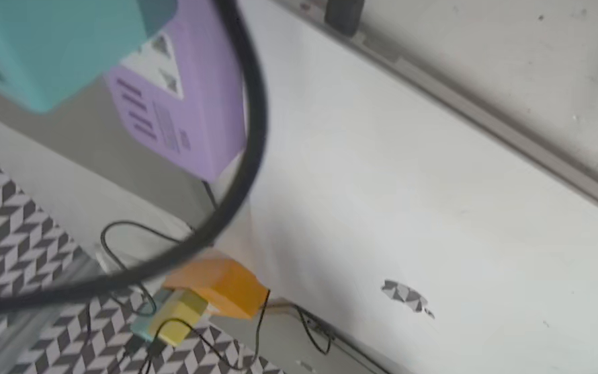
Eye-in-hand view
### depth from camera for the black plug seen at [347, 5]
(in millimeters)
134 millimeters

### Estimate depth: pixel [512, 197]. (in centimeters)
14.8 centimeters

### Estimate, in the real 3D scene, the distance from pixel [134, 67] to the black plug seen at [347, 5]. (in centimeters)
8.8 centimeters

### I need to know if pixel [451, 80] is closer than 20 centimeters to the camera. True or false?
true

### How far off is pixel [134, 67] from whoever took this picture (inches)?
7.2 inches

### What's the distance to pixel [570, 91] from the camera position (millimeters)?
116 millimeters

